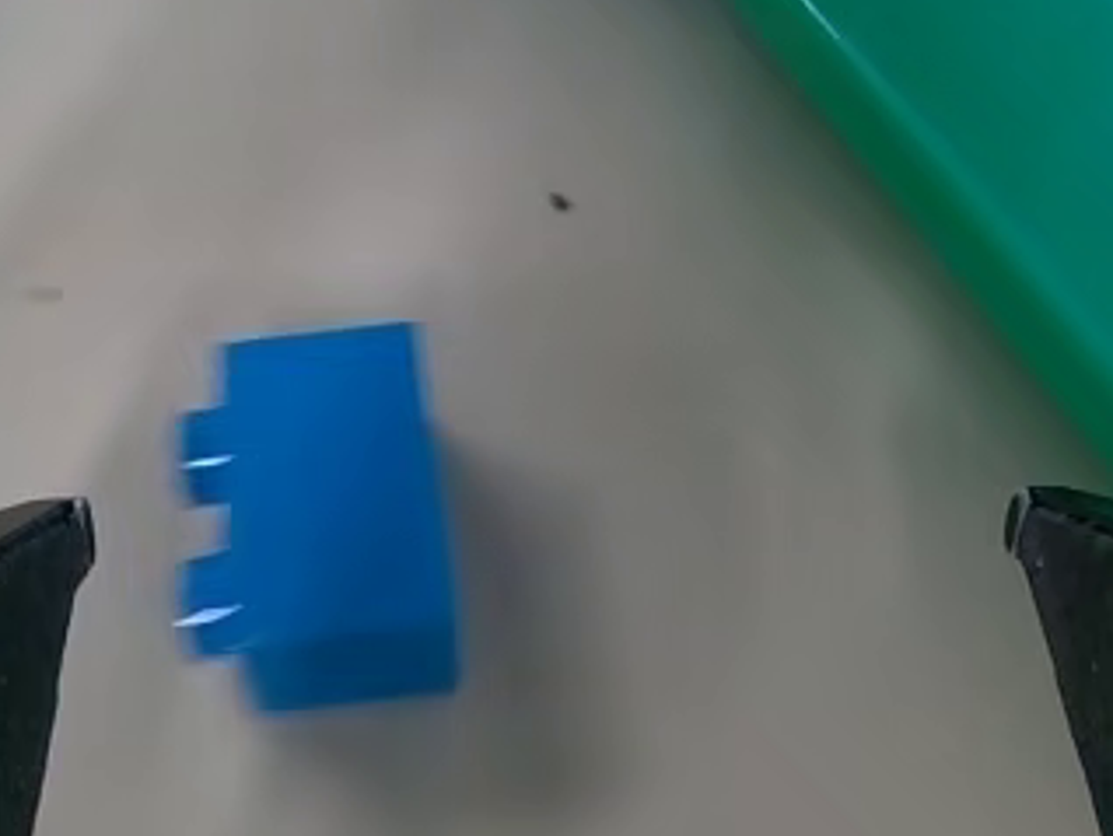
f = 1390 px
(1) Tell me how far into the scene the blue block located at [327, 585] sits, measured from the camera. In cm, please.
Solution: Along the camera's viewing axis, the blue block located at [327, 585] is 12.5 centimeters out.
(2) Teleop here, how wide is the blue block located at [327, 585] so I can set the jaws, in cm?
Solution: Width-wise, the blue block located at [327, 585] comes in at 2.0 centimeters.
